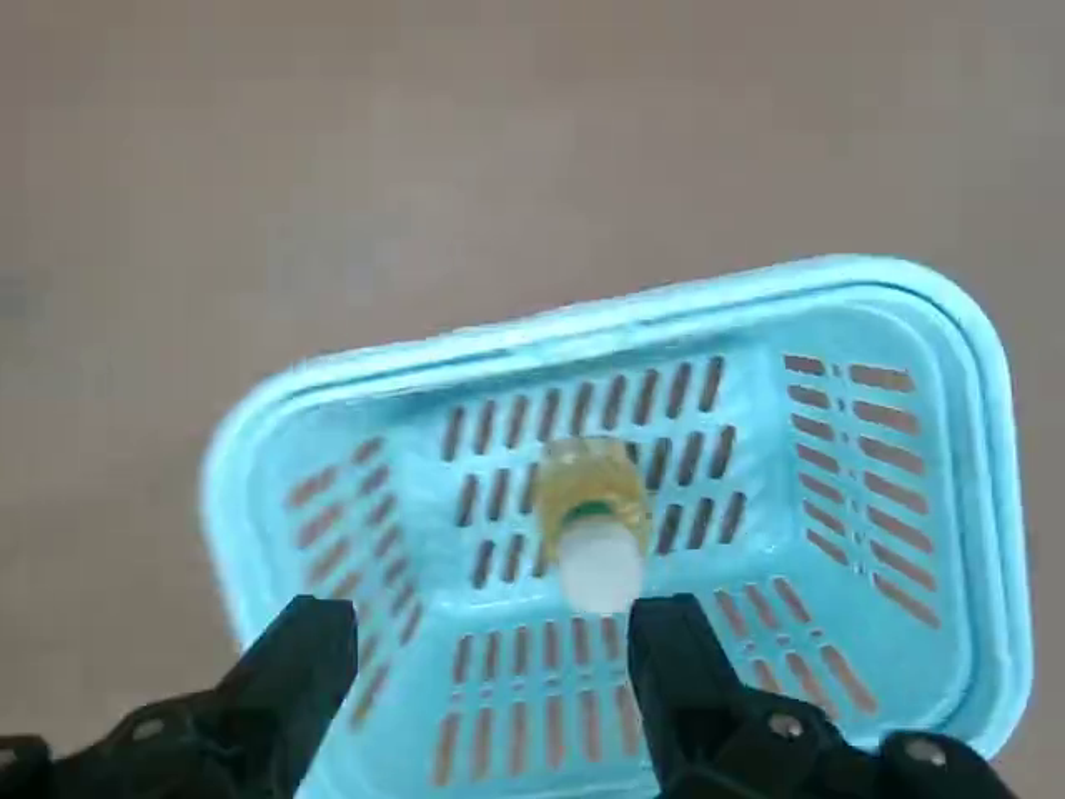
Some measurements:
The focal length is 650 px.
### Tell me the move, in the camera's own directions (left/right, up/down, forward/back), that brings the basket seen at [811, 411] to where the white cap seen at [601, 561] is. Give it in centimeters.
13.4 centimeters to the left; 6.4 centimeters down; 10.0 centimeters back

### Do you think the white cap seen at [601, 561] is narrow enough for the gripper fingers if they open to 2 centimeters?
no

